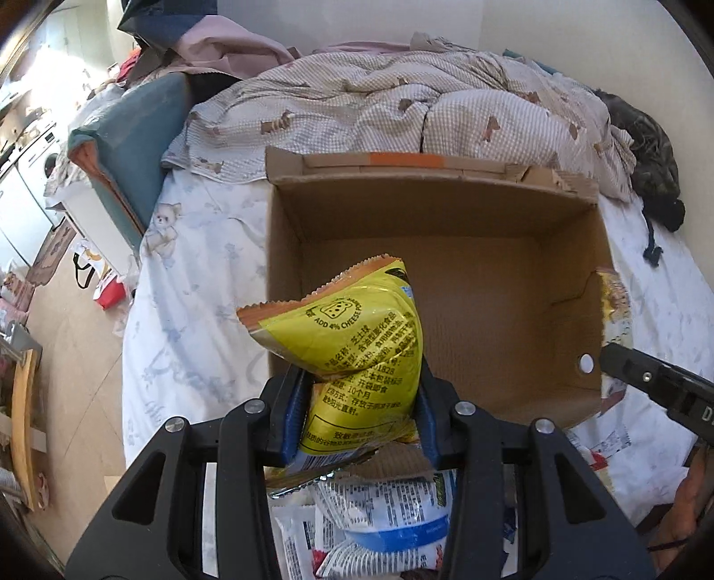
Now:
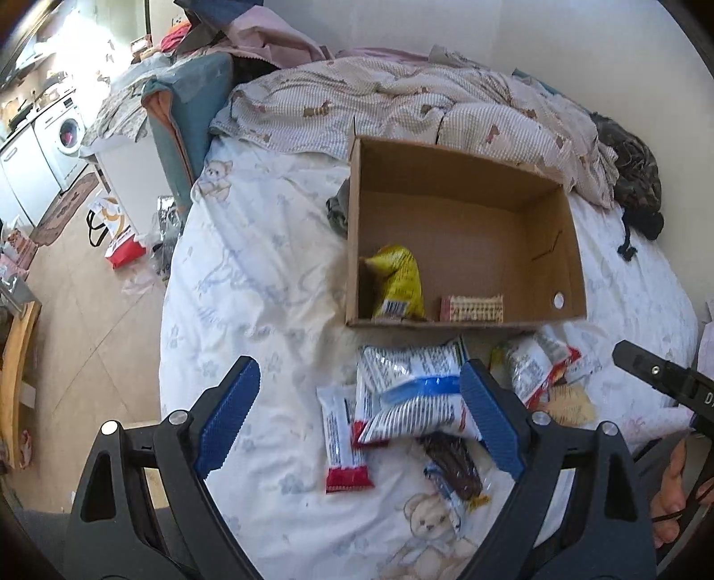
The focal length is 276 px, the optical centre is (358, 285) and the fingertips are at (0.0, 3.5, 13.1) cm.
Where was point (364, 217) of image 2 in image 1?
[314, 283]
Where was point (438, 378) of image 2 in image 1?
[407, 529]
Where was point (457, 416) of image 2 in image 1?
[430, 563]
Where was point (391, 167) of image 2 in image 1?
[338, 208]
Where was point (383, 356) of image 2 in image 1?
[338, 494]
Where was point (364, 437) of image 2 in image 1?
[322, 572]
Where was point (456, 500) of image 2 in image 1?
out of view
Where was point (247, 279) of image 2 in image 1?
[186, 374]
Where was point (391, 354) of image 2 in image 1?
[349, 492]
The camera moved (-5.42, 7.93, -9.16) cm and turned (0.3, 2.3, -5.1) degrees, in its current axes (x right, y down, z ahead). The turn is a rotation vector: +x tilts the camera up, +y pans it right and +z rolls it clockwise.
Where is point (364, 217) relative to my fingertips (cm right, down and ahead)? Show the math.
In image 1: (314, 283)
Lens distortion: small
Corrected for the turn = (314, 283) rotated by (-0.3, -2.3, 5.1) degrees = (303, 280)
Disparity in y = 280 - 217 = 63 px
Pixels from centre = 280 - 285 = -5 px
Depth = (focal length × move down - pixels from centre × move ahead) / disparity = (276 × 7.93 - (-5) × (-9.16)) / 63 = (2188.68 - 45.8) / 63 = 2142.88 / 63 = 34.0 cm
Right of the camera ≈ 0.8 cm
Down from the camera ≈ -8.6 cm
From the fingertips = (right, down, depth) - fingertips = (0.8, -8.6, 34.0) - (0.0, 3.5, 13.1) = (0.8, -12.1, 20.9) cm
Would closing now pinch that exact spot? no
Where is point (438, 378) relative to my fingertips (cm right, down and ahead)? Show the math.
In image 1: (407, 529)
Lens distortion: too large to triangulate
Depth by eye ≈ 21.2 cm
Right of the camera ≈ 6.6 cm
Down from the camera ≈ 7.7 cm
From the fingertips = (right, down, depth) - fingertips = (6.6, 7.7, 21.2) - (0.0, 3.5, 13.1) = (6.6, 4.2, 8.1) cm
Would closing now pinch that exact spot? no
